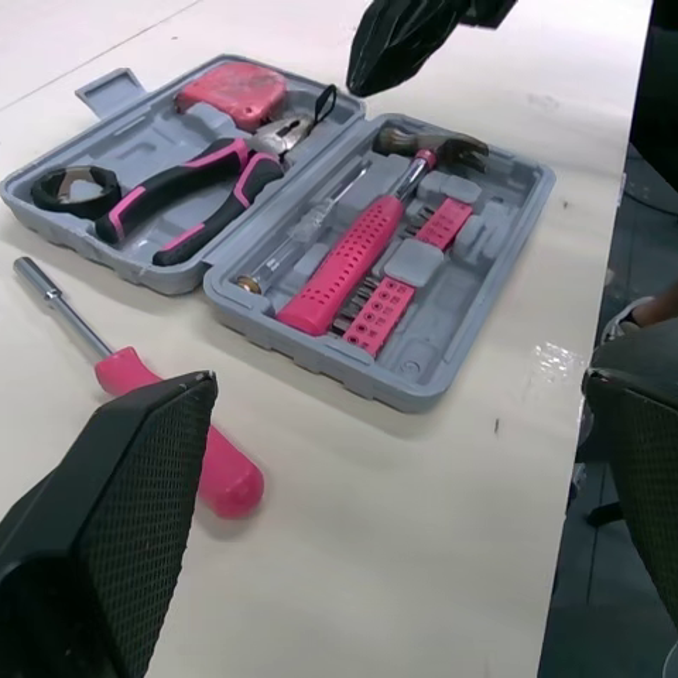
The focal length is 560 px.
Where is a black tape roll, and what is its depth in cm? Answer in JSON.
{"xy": [71, 185], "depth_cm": 29.5}
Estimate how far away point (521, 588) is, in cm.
19.0
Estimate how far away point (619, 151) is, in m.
0.384
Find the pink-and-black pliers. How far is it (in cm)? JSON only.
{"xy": [163, 185], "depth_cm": 28.5}
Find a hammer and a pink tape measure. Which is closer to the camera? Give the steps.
Hammer: pixel (360, 247), depth ≈ 26.3 cm
Pink tape measure: pixel (238, 91), depth ≈ 35.6 cm
Compare the depths: 26.3 < 35.6
Closer to the camera: hammer
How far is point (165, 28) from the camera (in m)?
0.472
